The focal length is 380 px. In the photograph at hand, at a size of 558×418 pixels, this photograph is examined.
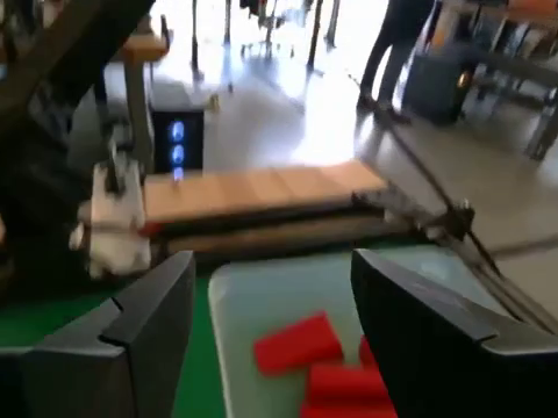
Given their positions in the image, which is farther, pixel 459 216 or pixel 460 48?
pixel 460 48

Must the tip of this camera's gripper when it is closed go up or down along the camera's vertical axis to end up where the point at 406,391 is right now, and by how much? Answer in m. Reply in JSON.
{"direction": "down", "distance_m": 0.021}

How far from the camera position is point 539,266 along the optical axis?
67.87 inches

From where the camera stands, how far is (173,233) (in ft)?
1.154

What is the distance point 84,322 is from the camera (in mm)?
63

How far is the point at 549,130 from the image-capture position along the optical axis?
105.36 inches

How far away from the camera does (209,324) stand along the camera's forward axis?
0.949ft

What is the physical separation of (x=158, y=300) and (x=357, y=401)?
0.211 metres

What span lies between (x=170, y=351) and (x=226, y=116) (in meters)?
2.834

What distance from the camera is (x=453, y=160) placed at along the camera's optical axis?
8.351 ft

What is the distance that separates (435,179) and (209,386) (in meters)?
2.287

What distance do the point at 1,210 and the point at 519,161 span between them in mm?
2956

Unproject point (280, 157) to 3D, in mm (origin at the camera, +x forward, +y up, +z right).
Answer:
(2326, 316, 4)

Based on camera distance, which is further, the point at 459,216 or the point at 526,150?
the point at 526,150

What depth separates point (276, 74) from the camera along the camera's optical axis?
3678 mm

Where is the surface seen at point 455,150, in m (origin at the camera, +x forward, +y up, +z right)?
(2.691, 0.402, 1.195)

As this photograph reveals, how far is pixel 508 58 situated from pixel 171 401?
11.366 ft

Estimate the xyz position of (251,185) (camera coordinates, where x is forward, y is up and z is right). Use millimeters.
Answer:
(464, 29, -35)

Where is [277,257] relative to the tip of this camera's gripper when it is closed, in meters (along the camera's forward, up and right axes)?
(0.252, -0.028, -0.004)

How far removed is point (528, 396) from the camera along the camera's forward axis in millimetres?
54

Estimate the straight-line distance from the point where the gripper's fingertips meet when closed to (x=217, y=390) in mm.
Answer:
176

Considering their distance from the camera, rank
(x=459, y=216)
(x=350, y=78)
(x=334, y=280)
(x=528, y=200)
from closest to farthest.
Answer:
(x=334, y=280), (x=459, y=216), (x=528, y=200), (x=350, y=78)

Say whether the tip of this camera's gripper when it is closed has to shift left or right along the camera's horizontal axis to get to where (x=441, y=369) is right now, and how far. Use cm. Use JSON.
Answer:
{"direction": "right", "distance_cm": 2.8}

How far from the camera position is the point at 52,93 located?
253 millimetres

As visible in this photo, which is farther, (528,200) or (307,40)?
(307,40)

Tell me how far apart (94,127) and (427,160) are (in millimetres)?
2048

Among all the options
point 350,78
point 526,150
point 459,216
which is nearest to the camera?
point 459,216
